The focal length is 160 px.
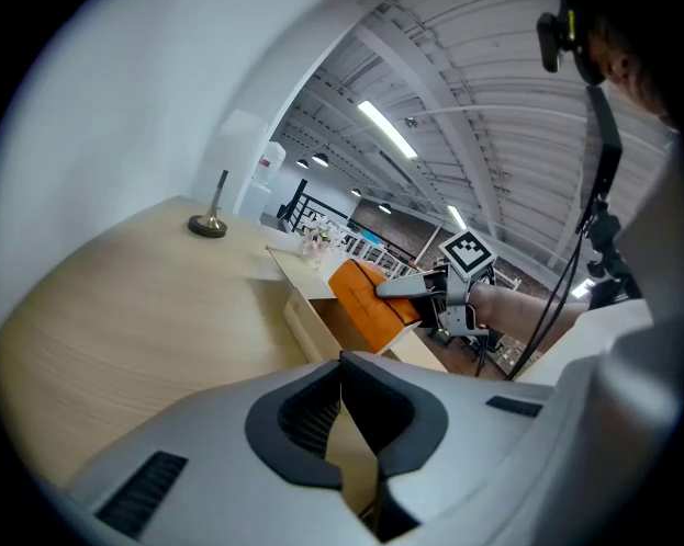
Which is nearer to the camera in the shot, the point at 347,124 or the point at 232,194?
the point at 232,194

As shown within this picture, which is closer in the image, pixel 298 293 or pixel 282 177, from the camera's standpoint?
pixel 298 293

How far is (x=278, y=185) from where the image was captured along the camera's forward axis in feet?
15.701

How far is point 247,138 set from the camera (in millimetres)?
351

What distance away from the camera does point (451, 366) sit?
2326 millimetres

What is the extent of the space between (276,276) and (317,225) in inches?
9.26

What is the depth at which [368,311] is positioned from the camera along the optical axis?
10.03 inches

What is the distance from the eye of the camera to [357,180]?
4986mm

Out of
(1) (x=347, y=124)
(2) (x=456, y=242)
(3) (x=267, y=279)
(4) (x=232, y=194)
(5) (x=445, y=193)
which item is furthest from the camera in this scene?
(5) (x=445, y=193)

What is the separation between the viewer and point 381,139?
9.535ft

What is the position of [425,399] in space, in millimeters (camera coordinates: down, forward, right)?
(51, 53, 34)

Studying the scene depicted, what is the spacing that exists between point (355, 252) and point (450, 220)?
10.102 feet

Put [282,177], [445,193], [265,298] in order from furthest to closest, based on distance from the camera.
[282,177]
[445,193]
[265,298]

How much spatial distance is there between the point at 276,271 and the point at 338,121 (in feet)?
14.073

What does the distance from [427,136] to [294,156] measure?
13.561 feet

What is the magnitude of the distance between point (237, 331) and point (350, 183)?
5739 mm

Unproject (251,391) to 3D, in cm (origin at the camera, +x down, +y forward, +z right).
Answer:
(5.5, 6.1, -4.1)

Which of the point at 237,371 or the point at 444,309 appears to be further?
the point at 444,309

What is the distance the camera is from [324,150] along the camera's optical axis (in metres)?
4.602

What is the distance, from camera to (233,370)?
19.1cm

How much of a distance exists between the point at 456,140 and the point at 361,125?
2.002m

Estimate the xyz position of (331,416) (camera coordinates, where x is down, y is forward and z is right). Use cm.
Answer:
(9.2, 8.6, -0.7)

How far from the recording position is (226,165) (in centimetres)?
35.4
